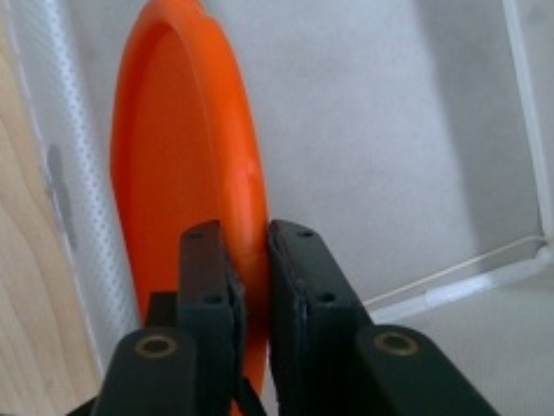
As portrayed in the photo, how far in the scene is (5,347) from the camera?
0.24 m

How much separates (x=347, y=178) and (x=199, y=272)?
215 mm

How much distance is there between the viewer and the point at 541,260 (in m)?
0.33

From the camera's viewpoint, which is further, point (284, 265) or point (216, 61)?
point (216, 61)

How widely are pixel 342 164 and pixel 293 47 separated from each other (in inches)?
2.73

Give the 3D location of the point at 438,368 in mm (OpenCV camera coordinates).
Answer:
(21, 21, 69)

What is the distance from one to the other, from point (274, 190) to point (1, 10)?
0.17 metres

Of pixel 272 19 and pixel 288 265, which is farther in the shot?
pixel 272 19

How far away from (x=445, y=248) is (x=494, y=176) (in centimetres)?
5.3

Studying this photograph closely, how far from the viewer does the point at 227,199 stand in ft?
0.36

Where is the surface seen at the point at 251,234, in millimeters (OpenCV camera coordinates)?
(-6, 6, 106)

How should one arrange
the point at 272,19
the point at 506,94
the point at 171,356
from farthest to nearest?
the point at 506,94 > the point at 272,19 > the point at 171,356

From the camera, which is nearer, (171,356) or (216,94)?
(171,356)

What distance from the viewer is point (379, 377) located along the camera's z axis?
6.6cm

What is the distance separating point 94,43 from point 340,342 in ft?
0.73

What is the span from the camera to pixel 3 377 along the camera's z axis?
24.0 centimetres

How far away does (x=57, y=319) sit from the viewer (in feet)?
0.81

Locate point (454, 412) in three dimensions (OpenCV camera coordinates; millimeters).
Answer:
(20, 23, 60)

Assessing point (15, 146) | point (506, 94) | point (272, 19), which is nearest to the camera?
point (15, 146)

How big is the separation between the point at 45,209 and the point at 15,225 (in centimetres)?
1.7

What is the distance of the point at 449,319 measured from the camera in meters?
0.30

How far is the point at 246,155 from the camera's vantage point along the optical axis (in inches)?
4.39

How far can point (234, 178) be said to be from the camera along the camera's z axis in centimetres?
10.9
